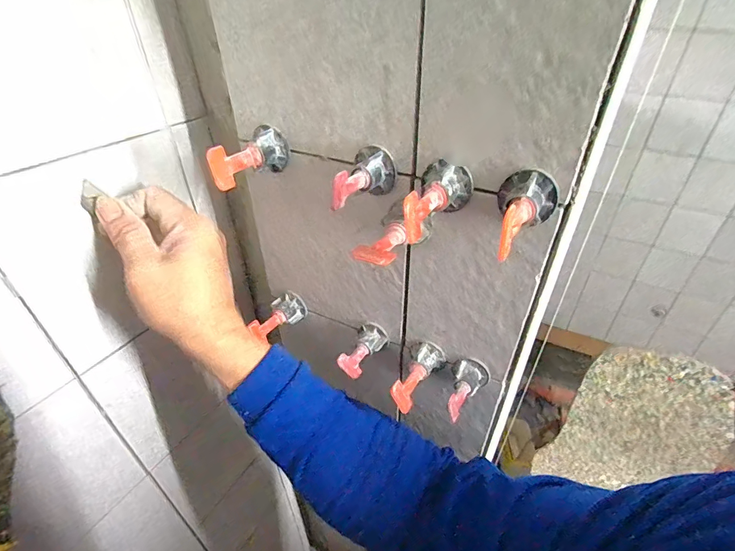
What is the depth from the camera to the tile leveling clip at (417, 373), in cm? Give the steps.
Edge pixels: (437, 345), (393, 402)
Actual size across the line of sight ≈ 5.8 cm
Size in the image = √((437 - 393)² + (402 - 345)²) = 72 px
Focal length ≈ 400 px
Depth = focal length · actual size / size in the image = 400 · 5.8 / 72 = 32.2 cm
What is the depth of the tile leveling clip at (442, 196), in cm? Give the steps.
Edge pixels: (403, 224), (469, 171)
Actual size across the line of sight ≈ 4.8 cm
Size in the image = √((469 - 403)² + (224 - 171)²) = 85 px
Depth = focal length · actual size / size in the image = 400 · 4.8 / 85 = 22.6 cm
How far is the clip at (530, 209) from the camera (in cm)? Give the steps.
Edge pixels: (498, 249), (559, 190)
Actual size across the line of sight ≈ 4.5 cm
Size in the image = √((559 - 498)² + (249 - 190)²) = 85 px
Depth = focal length · actual size / size in the image = 400 · 4.5 / 85 = 21.2 cm
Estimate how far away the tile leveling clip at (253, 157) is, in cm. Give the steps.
Edge pixels: (209, 171), (288, 143)
Actual size across the line of sight ≈ 5.8 cm
Size in the image = √((288 - 209)² + (171 - 143)²) = 84 px
Depth = focal length · actual size / size in the image = 400 · 5.8 / 84 = 27.6 cm
